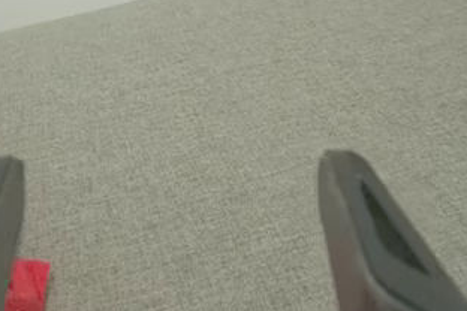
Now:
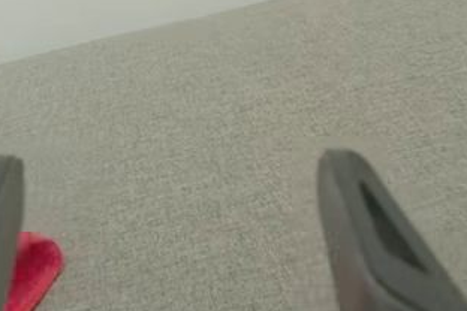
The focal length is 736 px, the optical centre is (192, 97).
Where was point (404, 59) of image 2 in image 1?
[273, 44]
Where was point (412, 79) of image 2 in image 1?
[277, 63]
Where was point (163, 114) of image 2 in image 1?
[47, 100]
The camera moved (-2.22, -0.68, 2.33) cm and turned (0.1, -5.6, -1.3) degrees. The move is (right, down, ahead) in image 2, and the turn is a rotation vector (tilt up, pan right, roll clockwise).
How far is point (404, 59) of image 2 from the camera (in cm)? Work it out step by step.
Same point in image 1: (273, 44)
Lens distortion: small
Corrected for the turn = (273, 44) rotated by (-0.1, 5.6, 1.3) degrees = (348, 47)
Disparity in x = 348 − 404 = -56 px
Pixels from centre = 348 − 192 = 156 px
Depth = (focal length × move right − pixels from centre × move ahead) ÷ disparity = (736 × (-2.22) − 156 × 2.33) ÷ (-56) = (-1633.92 − 363.48) ÷ (-56) = -1997.4 ÷ (-56) = 35.7 cm
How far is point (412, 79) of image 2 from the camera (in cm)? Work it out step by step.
Same point in image 1: (277, 63)
Lens distortion: small
Corrected for the turn = (277, 63) rotated by (-0.1, 5.6, 1.3) degrees = (352, 67)
Disparity in x = 352 − 412 = -60 px
Pixels from centre = 352 − 192 = 160 px
Depth = (focal length × move right − pixels from centre × move ahead) ÷ disparity = (736 × (-2.22) − 160 × 2.33) ÷ (-60) = (-1633.92 − 372.8) ÷ (-60) = -2006.72 ÷ (-60) = 33.4 cm
